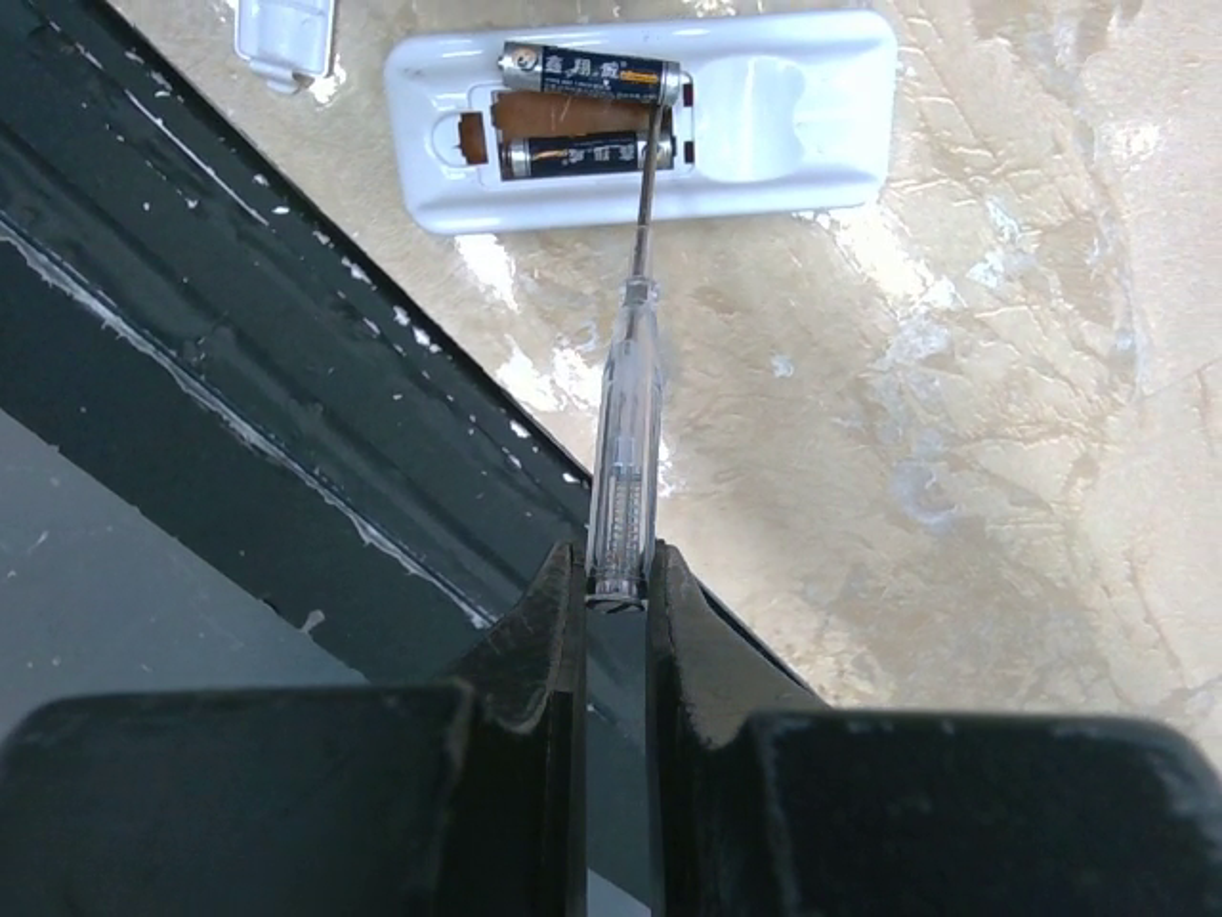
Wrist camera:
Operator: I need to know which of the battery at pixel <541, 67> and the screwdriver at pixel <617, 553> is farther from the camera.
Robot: That would be the battery.
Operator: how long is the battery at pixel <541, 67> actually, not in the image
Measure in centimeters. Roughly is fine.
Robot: It comes to about 4cm.
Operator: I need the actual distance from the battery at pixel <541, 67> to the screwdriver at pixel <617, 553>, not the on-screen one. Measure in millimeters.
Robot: Roughly 124mm.
